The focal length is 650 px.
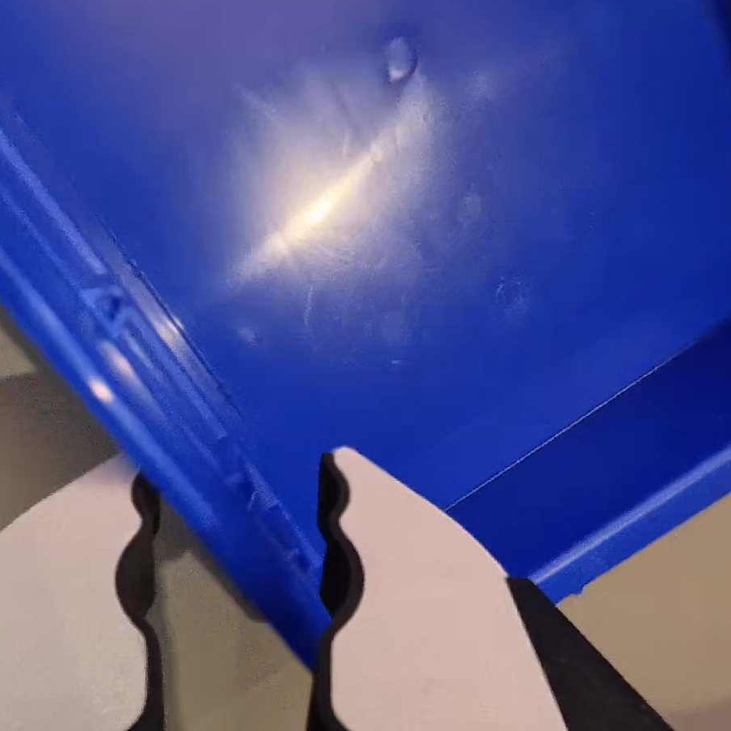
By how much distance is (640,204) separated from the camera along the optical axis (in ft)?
0.790

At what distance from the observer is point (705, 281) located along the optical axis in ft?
0.837

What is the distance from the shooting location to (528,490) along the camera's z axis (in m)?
0.233

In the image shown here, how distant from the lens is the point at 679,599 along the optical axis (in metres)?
0.287

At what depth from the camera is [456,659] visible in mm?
78

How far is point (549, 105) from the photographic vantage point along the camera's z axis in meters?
0.225

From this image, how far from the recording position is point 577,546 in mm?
204

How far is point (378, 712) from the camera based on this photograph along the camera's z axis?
0.224 feet

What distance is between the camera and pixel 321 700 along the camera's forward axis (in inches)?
2.70
